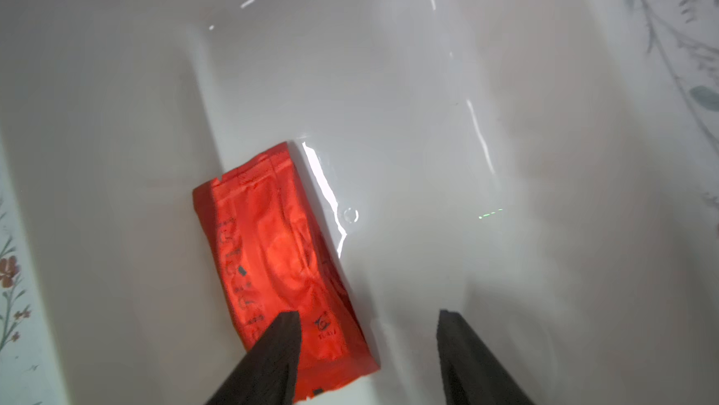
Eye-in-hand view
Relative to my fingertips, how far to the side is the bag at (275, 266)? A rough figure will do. left: 2 inches
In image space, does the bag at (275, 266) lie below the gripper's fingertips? no
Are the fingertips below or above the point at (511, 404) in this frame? above
